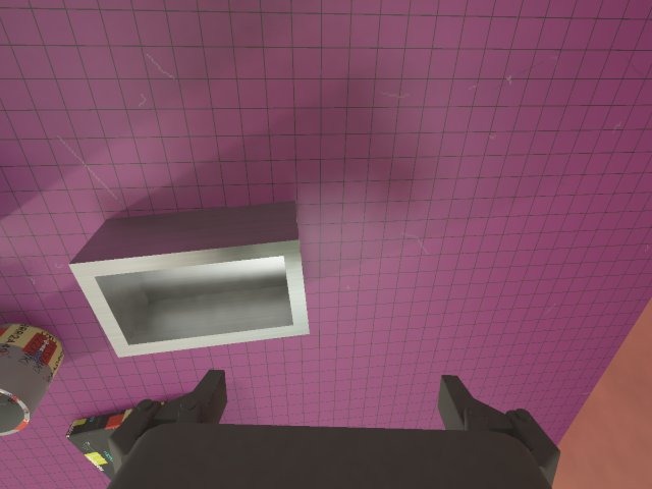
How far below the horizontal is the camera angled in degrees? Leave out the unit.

57

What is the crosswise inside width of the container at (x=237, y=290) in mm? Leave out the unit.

44

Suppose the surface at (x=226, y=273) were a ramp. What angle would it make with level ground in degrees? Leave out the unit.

0

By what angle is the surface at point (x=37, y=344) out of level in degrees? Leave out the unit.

85

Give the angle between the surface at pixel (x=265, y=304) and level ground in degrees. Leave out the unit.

90

